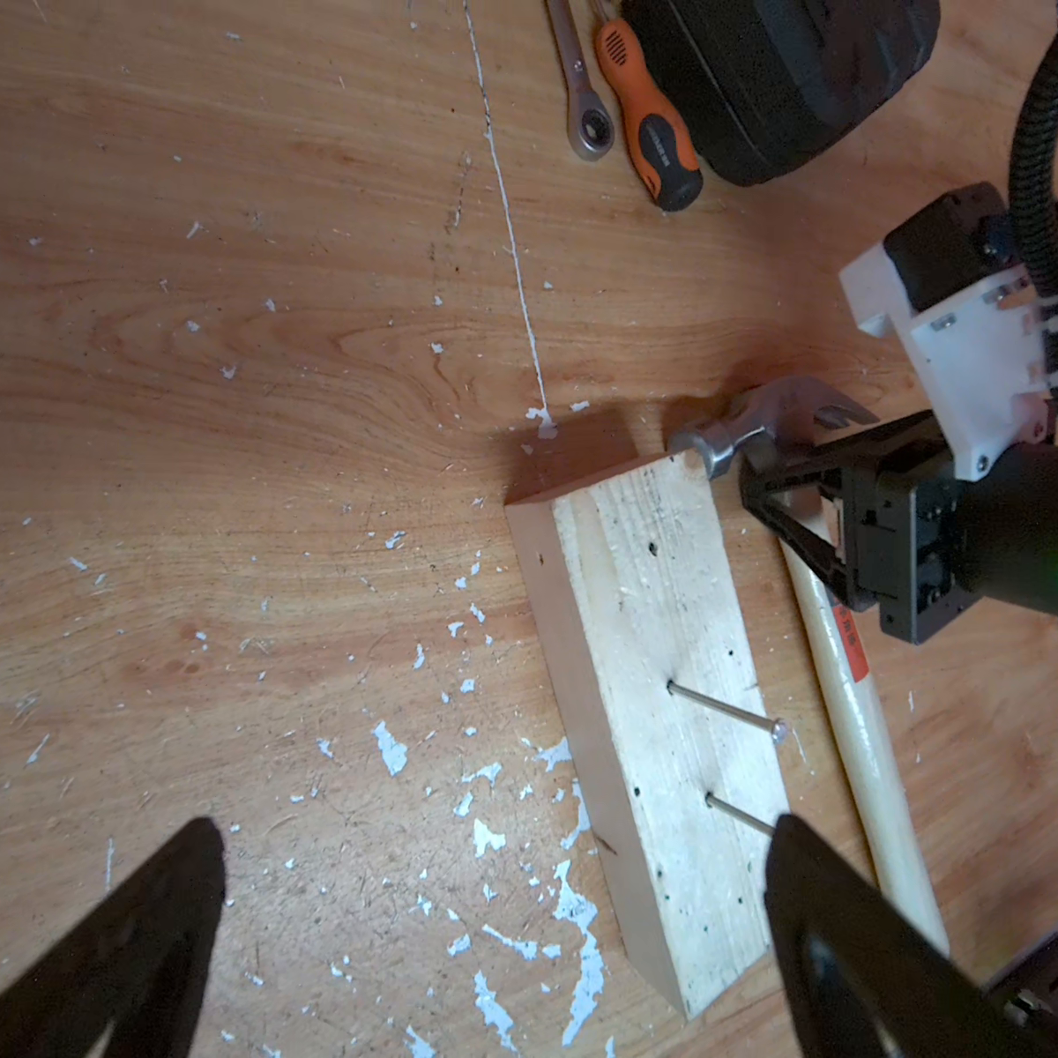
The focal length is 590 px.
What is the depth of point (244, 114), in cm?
21.5
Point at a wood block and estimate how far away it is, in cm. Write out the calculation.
Position in the image: (616, 541)
Endpoints: (602, 475), (735, 981)
Apparent span = sqrt((735 - 602)**2 + (981 - 475)**2) = 523 px
Real span ~ 20.3 cm
Distance from the camera = focal length * real span / apparent span = 590 * 20.3 / 523 = 22.9 cm
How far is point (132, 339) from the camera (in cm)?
19.6
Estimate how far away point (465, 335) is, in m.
0.249
